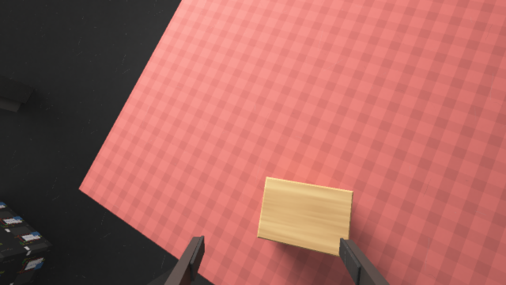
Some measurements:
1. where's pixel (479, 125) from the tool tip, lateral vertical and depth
right 21.4 cm; up 6.3 cm; forward 9.9 cm
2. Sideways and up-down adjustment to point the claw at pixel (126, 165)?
left 18.9 cm; up 0.1 cm
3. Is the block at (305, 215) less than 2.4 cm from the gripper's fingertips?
no
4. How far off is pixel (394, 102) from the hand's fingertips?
roughly 20.7 cm
